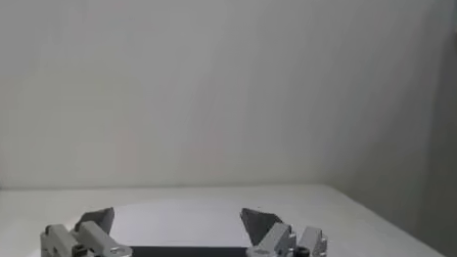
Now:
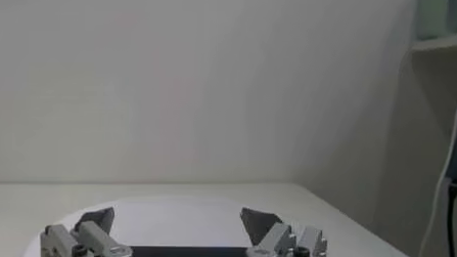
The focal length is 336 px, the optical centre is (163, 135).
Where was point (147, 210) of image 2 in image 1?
[159, 215]
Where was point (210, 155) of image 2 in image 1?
[229, 155]
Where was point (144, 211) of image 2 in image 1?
[156, 216]
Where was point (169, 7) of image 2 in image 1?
[180, 1]
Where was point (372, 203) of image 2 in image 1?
[413, 204]
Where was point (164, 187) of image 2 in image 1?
[181, 191]
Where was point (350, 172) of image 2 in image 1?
[385, 171]
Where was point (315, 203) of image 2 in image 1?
[346, 205]
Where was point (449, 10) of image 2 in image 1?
out of view
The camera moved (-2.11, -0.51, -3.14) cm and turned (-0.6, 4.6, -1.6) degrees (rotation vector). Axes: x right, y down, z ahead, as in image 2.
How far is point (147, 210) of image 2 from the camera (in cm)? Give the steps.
Match in image 1: (159, 215)
Lens distortion: small
With the camera's turn undone = (159, 215) rotated by (0.6, -4.6, 1.6) degrees = (130, 211)
Disparity in x = 130 - 147 = -17 px
Pixels from centre = 130 - 163 = -33 px
Depth = (focal length × move right - pixels from centre × move ahead) / disparity = (336 × (-2.11) - (-33) × (-3.14)) / (-17) = (-708.96 - 103.62) / (-17) = -812.58 / (-17) = 47.8 cm
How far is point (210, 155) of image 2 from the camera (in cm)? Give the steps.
Match in image 1: (229, 155)
Lens distortion: small
With the camera's turn undone = (229, 155) rotated by (0.6, -4.6, 1.6) degrees = (201, 153)
Disparity in x = 201 - 210 = -9 px, too small to triangulate
Depth ≈ 66.9 cm
